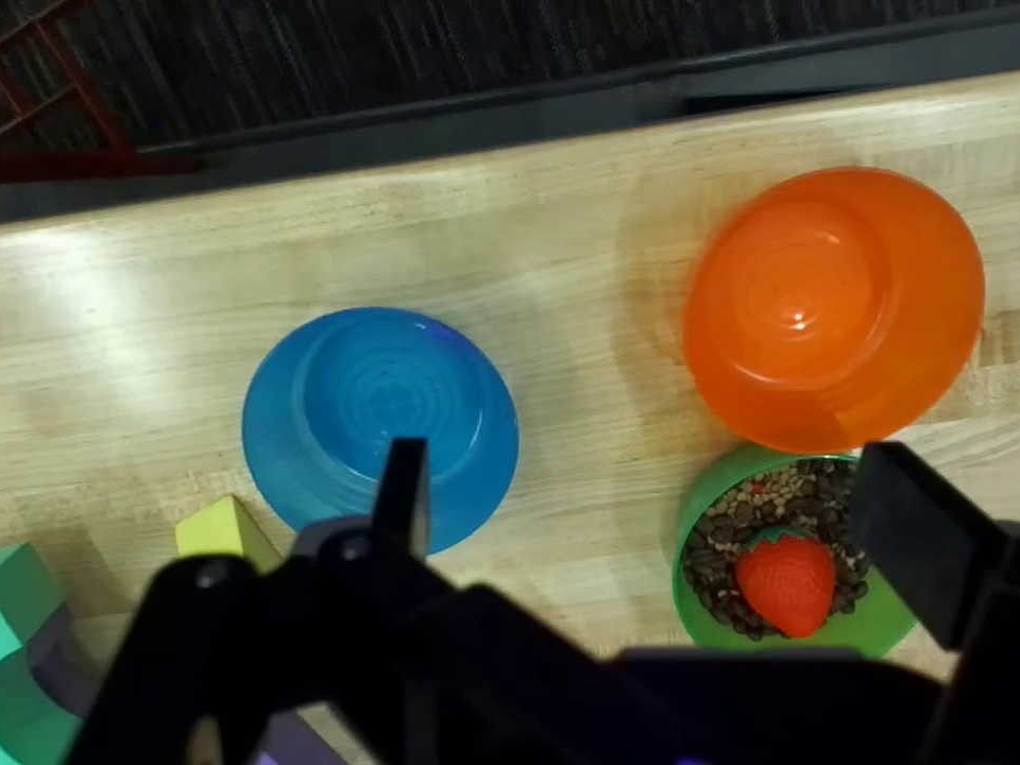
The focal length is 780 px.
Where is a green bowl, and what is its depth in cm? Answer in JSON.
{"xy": [865, 630], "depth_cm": 37.6}
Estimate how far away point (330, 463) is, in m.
0.385
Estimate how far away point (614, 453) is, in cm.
38.7
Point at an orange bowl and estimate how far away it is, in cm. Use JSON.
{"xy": [836, 293], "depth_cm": 35.8}
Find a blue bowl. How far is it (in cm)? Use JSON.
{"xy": [374, 375], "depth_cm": 37.0}
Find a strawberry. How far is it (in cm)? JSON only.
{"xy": [784, 566], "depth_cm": 35.5}
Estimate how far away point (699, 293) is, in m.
0.341
